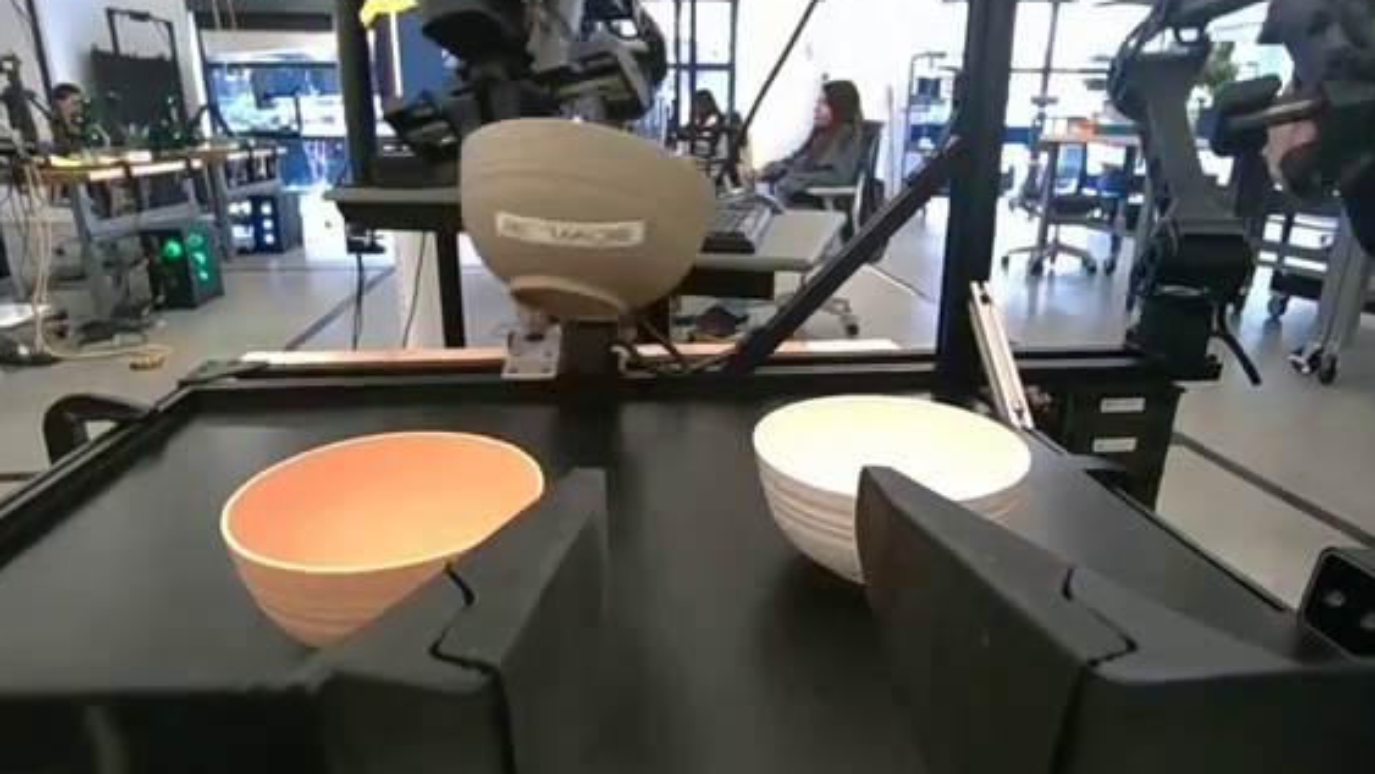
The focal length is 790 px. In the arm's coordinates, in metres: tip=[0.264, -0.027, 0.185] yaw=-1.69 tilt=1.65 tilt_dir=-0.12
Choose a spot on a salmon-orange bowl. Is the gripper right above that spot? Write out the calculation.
Salmon-orange bowl: at (350, 521)
Spot straight below the gripper: below the picture
Offset right in the picture ~ -0.187 m
Offset up in the picture ~ 0.300 m
Picture right, in the arm's axes = (cos(yaw), sin(yaw)) = (cos(-1.69), sin(-1.69)) = (-0.119, -0.993)
Picture up, in the arm's axes = (-sin(yaw), cos(yaw)) = (0.993, -0.119)
Move = offset right * picture right + offset up * picture up = -0.187 * (-0.119, -0.993) + 0.300 * (0.993, -0.119) = (0.320, 0.150) m
Goal = tip + move = (0.264, -0.027) + (0.320, 0.150) = (0.584, 0.123) m
Distance to move = sqrt(0.320**2 + 0.150**2) = 0.353 m
Lined up (within 0.02 m)? 0.353 >= 0.02, so no
